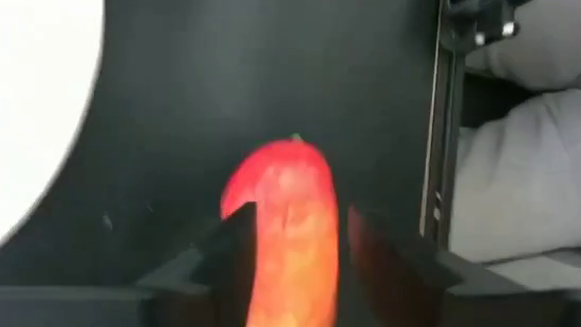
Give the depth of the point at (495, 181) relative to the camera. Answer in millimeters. Around 421 mm
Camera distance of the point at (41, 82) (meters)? Around 0.174 m
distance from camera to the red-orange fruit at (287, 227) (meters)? Around 0.159 m
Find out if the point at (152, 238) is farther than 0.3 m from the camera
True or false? False
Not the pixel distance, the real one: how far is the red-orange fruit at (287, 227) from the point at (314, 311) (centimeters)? Around 4.2 cm
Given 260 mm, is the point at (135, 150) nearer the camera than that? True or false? True
